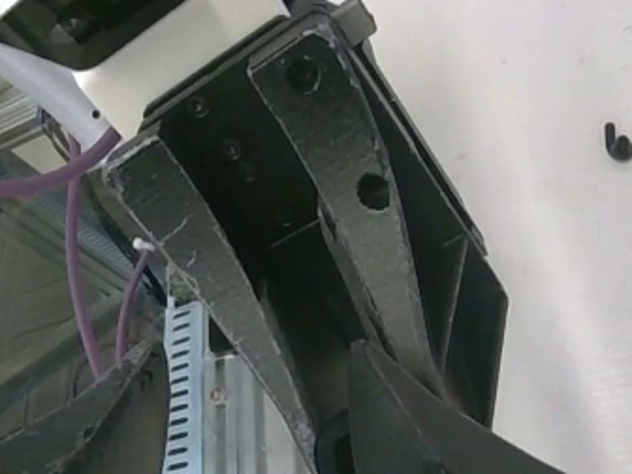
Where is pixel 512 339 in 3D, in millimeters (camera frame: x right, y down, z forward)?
(119, 63, 452)

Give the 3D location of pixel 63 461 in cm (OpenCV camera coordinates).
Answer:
(-2.9, 2.6, 8.1)

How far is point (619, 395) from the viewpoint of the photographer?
0.410 m

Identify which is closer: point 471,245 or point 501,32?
point 471,245

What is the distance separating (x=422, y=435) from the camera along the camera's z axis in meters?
0.093

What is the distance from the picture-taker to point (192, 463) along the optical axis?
0.511m

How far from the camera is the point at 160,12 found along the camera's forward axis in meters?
0.191

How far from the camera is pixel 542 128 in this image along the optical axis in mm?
514

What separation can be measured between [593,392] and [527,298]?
2.75 inches

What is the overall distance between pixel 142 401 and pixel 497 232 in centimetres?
40.5

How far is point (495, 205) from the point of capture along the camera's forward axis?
50.1 centimetres

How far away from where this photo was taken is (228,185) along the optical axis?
20.3 cm

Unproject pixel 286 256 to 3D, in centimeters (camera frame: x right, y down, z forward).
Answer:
(-0.9, 0.6, 21.2)

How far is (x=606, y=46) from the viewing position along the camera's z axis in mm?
524

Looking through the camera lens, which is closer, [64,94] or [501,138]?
[64,94]

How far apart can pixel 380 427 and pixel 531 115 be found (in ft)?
1.478

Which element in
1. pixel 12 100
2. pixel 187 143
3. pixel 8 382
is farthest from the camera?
pixel 12 100

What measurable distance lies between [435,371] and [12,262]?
68.8cm

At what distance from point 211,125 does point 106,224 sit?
1.877 feet

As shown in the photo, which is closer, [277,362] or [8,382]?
[277,362]

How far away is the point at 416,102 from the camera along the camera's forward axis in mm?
575

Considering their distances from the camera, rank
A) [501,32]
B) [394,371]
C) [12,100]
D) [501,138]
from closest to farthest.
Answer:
[394,371], [501,138], [501,32], [12,100]

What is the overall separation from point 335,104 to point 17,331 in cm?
63.0
